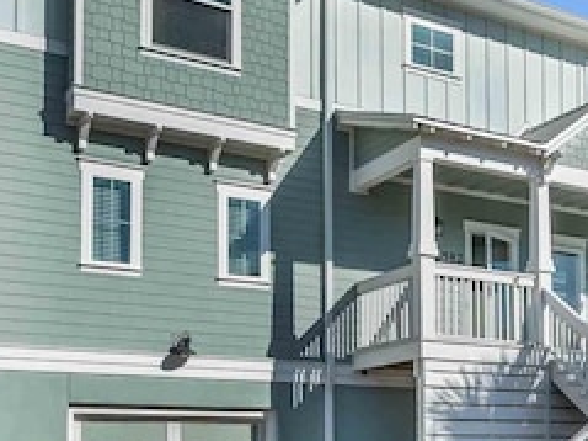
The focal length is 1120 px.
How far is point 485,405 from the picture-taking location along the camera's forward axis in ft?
50.1

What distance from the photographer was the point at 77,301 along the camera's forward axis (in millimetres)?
14884

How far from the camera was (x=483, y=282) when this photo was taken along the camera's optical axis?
1586cm

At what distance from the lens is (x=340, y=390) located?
16.4 meters

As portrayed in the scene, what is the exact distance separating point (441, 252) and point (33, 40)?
6.83m

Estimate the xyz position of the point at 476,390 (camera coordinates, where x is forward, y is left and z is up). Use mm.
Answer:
(15211, -2513, -2350)

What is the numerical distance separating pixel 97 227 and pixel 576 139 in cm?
708

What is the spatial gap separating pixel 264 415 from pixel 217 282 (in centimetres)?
203

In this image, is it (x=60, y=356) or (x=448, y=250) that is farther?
(x=448, y=250)

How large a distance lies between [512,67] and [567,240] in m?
3.11

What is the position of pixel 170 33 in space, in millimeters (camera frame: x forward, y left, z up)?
(15765, 1636, 2532)

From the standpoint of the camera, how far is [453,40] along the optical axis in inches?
729

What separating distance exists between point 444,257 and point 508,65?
3.69 m

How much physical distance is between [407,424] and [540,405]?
2203 millimetres

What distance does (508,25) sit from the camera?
19089 mm

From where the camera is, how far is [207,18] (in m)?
16.0

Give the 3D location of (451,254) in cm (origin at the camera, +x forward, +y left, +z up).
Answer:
(1788, -254, -55)

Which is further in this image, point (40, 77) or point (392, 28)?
point (392, 28)

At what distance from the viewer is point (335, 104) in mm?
17187

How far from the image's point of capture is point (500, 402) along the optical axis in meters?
15.4
